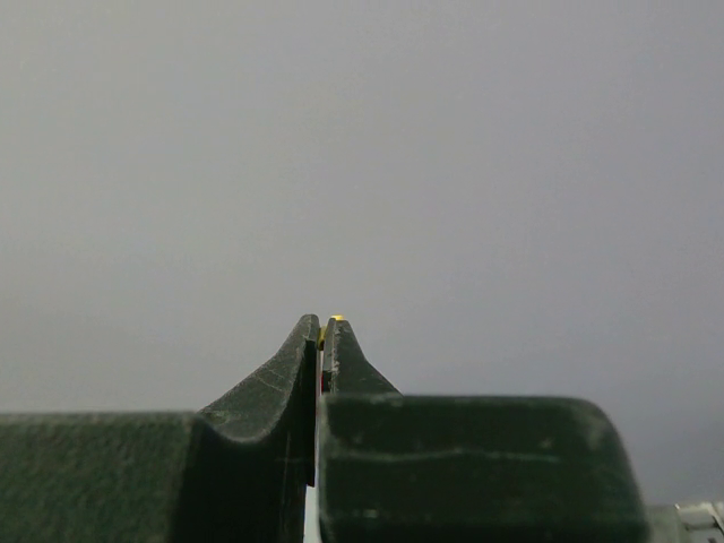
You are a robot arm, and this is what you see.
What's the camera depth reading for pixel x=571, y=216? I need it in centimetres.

45.5 cm

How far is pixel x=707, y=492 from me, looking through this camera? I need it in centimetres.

63.4 cm

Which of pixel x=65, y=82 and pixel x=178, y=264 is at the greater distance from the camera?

pixel x=178, y=264

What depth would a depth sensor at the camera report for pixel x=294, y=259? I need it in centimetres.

50.3 cm

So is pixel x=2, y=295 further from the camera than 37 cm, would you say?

yes

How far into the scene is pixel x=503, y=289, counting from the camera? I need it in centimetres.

50.2 cm

